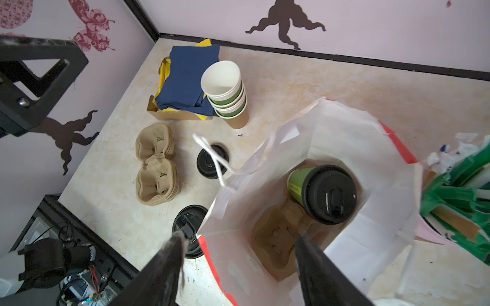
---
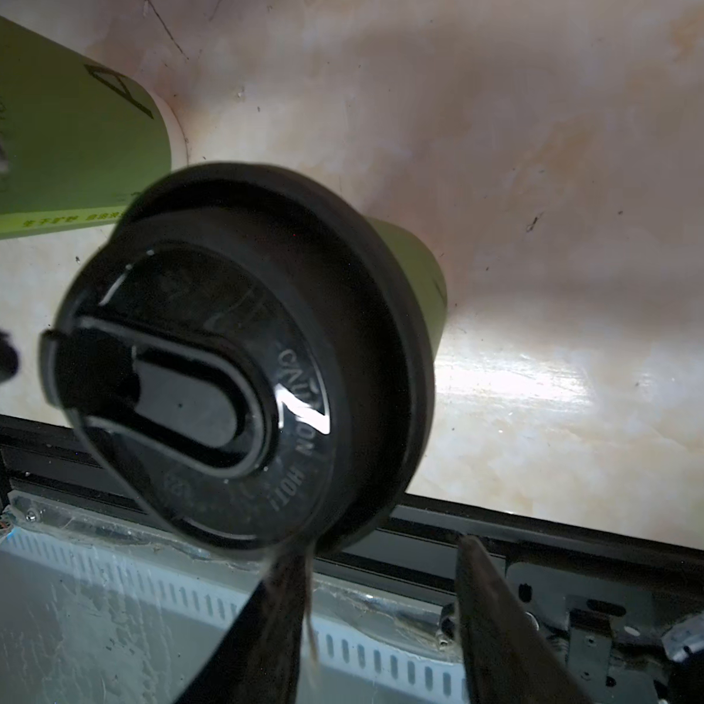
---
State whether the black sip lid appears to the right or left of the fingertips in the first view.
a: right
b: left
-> a: right
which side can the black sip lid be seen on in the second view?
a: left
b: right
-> a: left
